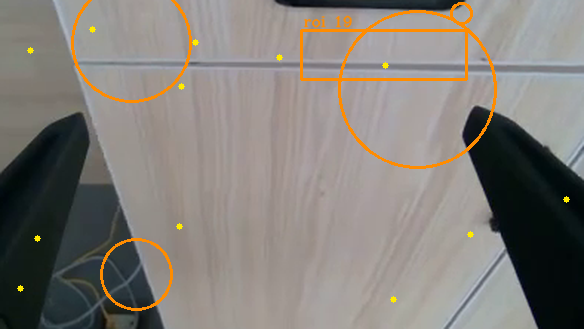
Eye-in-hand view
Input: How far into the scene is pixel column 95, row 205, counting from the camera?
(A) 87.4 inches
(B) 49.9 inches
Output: (B)
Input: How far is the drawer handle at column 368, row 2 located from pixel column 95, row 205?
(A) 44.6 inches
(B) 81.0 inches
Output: (A)
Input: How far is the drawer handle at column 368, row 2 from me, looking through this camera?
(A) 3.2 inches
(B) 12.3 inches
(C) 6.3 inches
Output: (B)
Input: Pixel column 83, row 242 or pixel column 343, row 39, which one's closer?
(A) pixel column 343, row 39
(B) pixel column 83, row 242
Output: (A)
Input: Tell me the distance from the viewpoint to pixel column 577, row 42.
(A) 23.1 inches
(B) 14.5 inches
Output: (B)
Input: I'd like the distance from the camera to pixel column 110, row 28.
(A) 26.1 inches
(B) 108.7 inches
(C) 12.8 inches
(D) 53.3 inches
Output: (C)
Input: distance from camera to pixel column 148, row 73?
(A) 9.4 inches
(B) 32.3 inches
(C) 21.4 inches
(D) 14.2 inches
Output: (D)
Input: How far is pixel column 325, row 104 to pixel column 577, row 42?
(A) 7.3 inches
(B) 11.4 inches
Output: (A)
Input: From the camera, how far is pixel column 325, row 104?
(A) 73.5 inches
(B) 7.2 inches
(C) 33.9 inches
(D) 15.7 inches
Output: (D)
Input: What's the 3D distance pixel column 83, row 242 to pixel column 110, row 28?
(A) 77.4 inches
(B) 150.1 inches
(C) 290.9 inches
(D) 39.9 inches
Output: (D)
